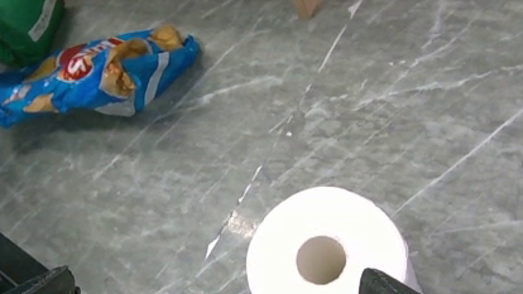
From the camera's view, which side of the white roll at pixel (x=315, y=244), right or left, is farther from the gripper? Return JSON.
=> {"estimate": "right"}
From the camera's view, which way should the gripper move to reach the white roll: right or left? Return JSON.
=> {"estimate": "right"}
